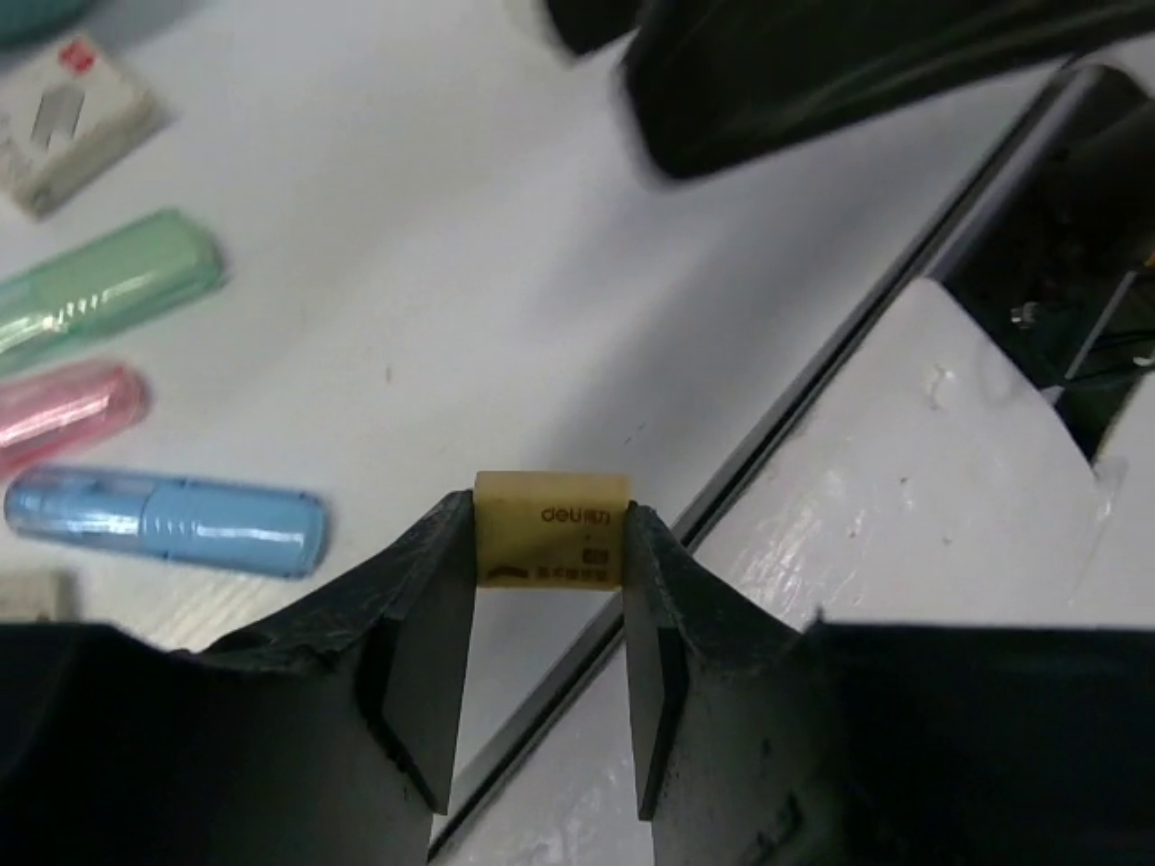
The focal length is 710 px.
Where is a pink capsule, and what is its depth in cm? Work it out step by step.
Pixel: (69, 406)
Edges: (52, 369), (78, 446)
Span in pixels = √((78 − 52)² + (446 − 369)²) = 81 px
True span ≈ 2.4 cm
Distance from the camera = focal length × true span ÷ span in pixels = 710 × 2.4 ÷ 81 = 21.0 cm
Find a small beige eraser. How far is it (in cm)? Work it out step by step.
Pixel: (551, 527)
Edges: (550, 586), (552, 472)
Span in pixels = √((552 − 550)² + (586 − 472)²) = 114 px
True span ≈ 2.4 cm
Distance from the camera = focal length × true span ÷ span in pixels = 710 × 2.4 ÷ 114 = 14.9 cm
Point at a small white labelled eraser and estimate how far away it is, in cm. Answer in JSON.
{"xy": [33, 596], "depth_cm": 19.1}
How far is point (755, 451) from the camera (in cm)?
27.8
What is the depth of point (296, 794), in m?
0.060
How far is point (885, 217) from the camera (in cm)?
32.6
